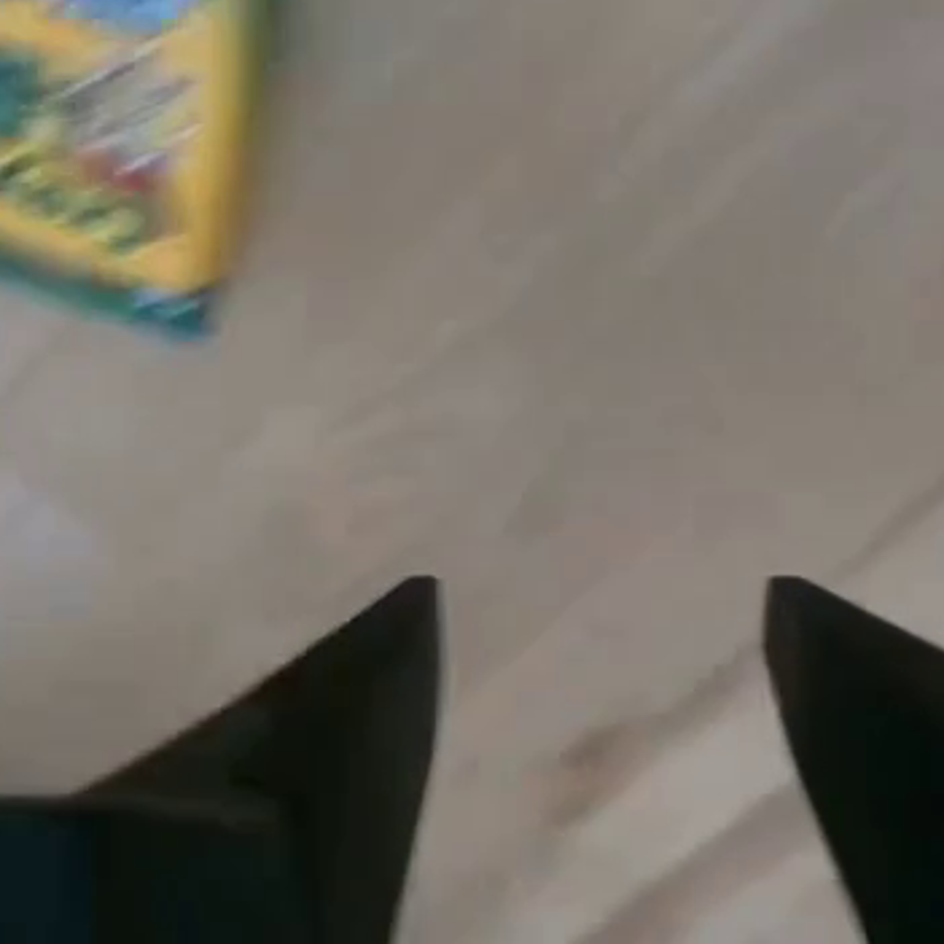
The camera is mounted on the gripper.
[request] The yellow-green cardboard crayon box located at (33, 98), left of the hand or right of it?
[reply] left
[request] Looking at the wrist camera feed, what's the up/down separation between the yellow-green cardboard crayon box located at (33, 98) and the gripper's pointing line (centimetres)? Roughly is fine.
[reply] 7 cm up
